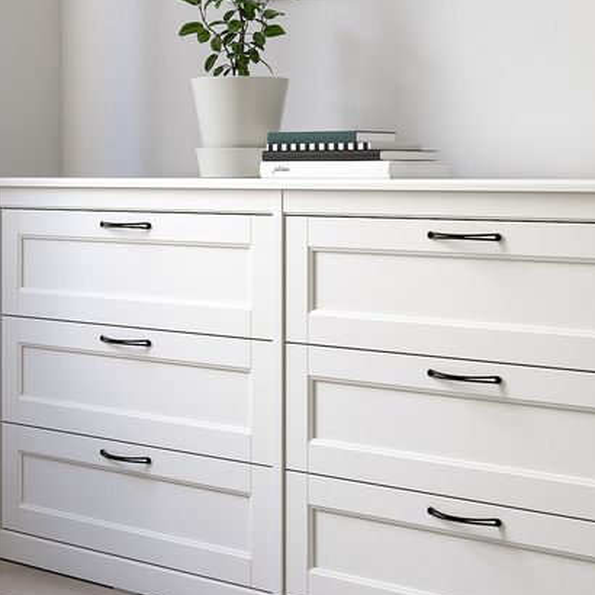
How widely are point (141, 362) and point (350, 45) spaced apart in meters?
0.86

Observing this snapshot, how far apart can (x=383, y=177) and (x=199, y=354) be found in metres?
0.52

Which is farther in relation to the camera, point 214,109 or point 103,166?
point 103,166

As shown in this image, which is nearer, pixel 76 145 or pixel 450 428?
pixel 450 428

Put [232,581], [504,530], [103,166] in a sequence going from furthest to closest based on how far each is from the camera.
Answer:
[103,166] > [232,581] > [504,530]

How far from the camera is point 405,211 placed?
2299 mm

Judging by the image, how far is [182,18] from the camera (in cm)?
335

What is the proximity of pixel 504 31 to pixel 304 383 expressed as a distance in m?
0.85

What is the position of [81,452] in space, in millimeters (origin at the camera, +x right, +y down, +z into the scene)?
(-458, 328, 2891)

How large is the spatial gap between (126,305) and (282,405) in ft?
1.51

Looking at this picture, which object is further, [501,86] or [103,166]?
[103,166]

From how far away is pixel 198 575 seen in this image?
2.67m

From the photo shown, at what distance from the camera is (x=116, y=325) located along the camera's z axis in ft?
9.19

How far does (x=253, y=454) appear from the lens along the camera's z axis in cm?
256

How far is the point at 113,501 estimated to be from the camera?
2838 millimetres

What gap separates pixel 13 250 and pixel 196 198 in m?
0.59

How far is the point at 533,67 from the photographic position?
8.80 feet

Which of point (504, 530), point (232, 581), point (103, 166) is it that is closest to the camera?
point (504, 530)

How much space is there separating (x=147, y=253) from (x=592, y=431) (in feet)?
3.46

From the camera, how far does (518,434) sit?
7.13ft

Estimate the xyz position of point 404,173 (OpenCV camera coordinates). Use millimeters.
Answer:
(198, -230, 2475)

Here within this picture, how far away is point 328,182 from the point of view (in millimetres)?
2393

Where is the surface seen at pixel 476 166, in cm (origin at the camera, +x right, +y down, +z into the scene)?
(37, -27, 277)
